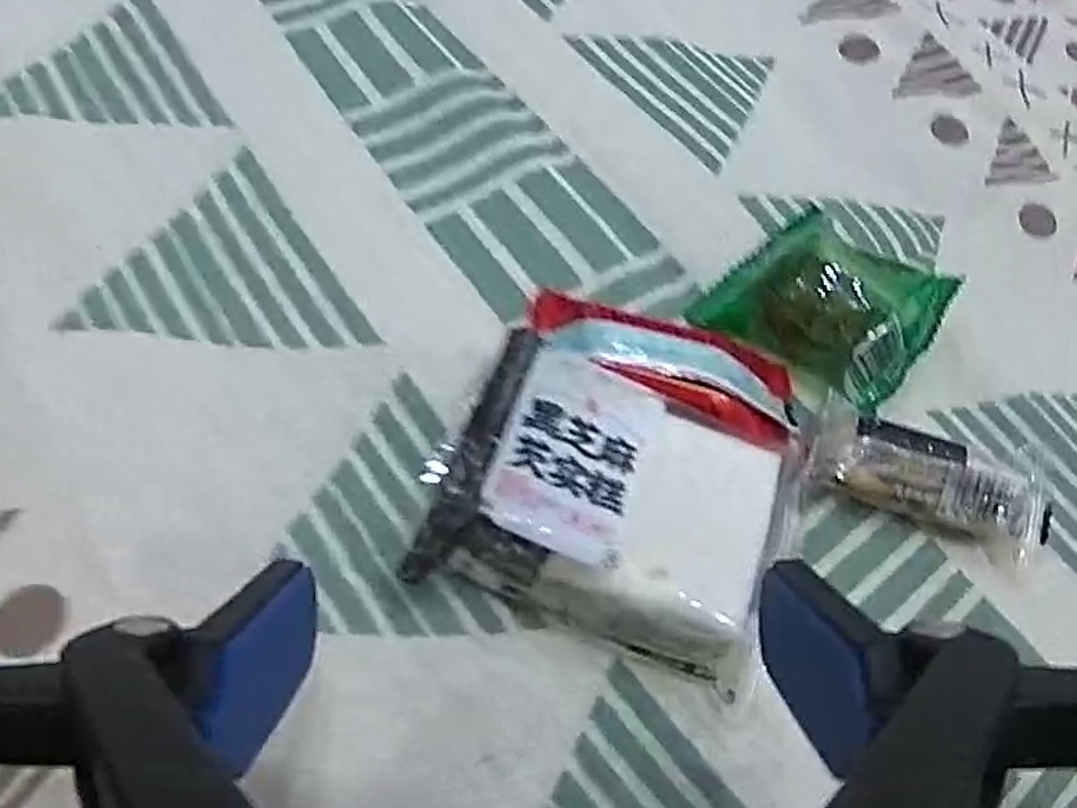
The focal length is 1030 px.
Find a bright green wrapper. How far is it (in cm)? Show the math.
Position in the image: (849, 318)
Endpoints: (746, 260), (924, 352)
Size in pixels = √((924 − 746)² + (352 − 260)²) = 200 px
Physical size ≈ 5.2 cm
Depth = focal length × physical size / size in pixels = 1030 × 5.2 / 200 = 26.8 cm
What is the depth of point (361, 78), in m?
0.300
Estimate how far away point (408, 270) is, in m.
0.262
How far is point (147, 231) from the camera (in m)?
0.248
